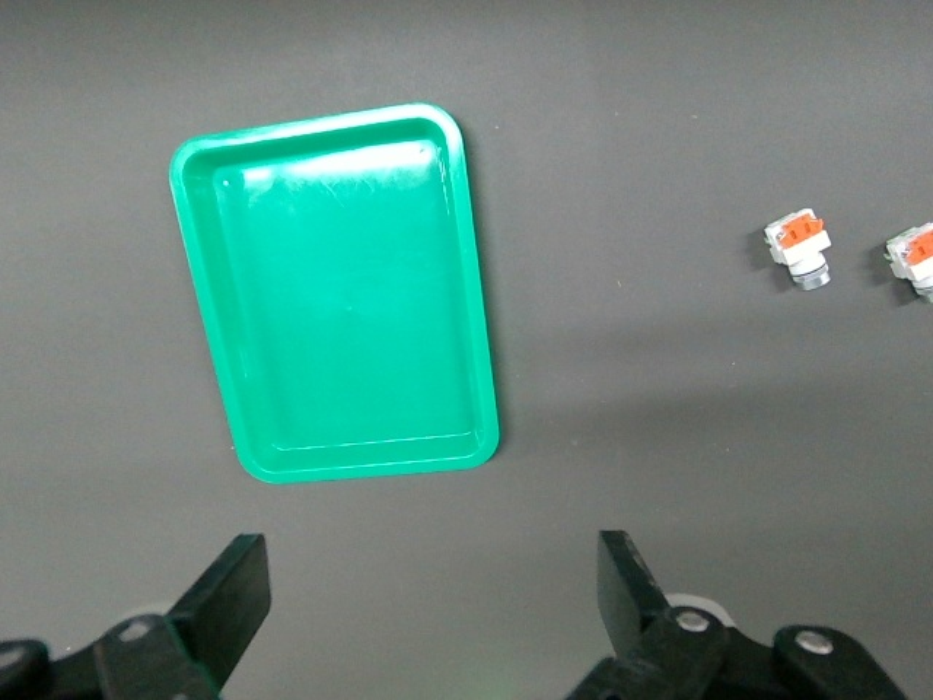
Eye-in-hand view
Horizontally, the green tray located at x=328, y=236 is offset from the gripper to the left.
Depth-wise, along the approach, the green tray located at x=328, y=236 lies in front of the fingers by 37.6cm.
